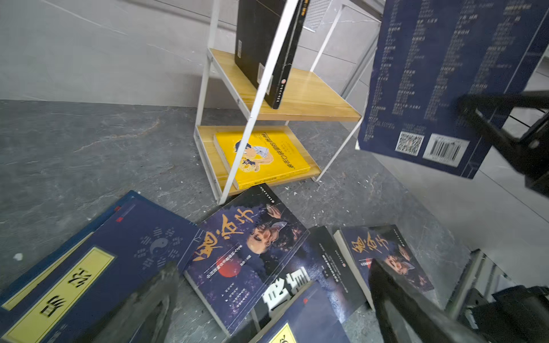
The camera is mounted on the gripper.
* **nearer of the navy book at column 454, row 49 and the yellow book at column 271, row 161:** the navy book
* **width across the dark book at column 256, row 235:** 0.148 meters
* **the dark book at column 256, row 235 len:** 0.208 meters
